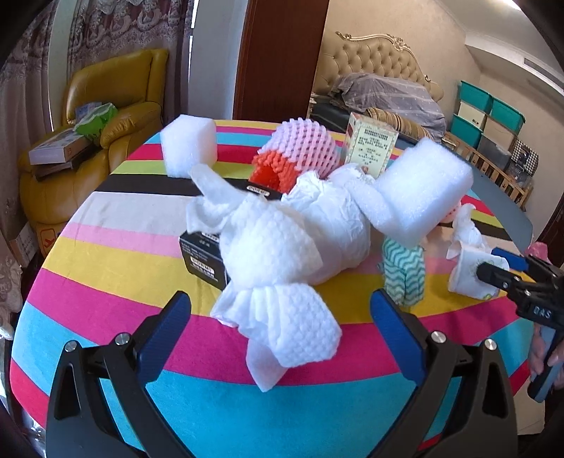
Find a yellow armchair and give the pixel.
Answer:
(116, 80)

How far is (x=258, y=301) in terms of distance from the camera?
7.9 cm

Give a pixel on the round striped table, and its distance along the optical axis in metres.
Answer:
(106, 275), 0.140 metres

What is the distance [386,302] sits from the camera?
0.09 m

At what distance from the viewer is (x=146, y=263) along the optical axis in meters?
0.16

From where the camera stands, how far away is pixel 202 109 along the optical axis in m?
1.26

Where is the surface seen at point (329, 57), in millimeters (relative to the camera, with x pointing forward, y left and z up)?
(1414, -414, 1509)

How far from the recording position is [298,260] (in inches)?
3.25

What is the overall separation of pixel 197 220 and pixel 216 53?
1485mm

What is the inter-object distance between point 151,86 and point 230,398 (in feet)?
5.17

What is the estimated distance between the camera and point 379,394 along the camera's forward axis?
107 millimetres

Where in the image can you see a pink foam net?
[303,148]

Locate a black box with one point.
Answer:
(203, 259)

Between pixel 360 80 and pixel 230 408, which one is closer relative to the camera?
pixel 230 408

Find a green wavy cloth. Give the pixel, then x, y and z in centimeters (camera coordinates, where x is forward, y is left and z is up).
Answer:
(404,271), at (13.3, -8.5, -2.9)

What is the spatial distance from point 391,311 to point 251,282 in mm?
66

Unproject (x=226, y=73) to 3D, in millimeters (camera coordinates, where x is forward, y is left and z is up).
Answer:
(1097, 361, 1016)

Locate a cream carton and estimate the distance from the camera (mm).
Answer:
(370, 148), 227 mm

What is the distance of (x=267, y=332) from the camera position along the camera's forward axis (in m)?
0.08

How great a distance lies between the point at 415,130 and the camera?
3.707 ft

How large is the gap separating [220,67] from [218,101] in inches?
9.88

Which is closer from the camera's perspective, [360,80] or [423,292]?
[423,292]

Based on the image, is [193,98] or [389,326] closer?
[389,326]
